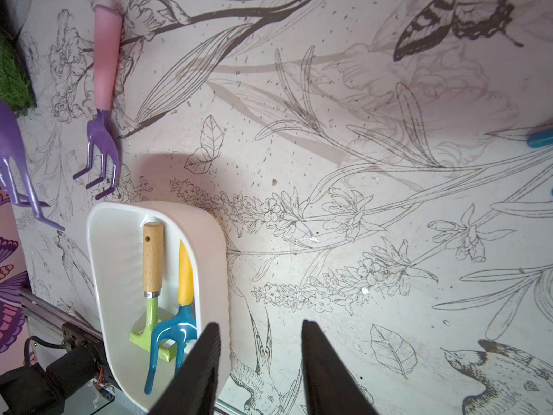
Depth estimate for point (454,313), please. The depth is 191 mm.
Is point (505,115) more distant from the camera than 90 mm? (yes/no) Yes.
dist point (454,313) to point (288,75)? My estimate is 222 mm.
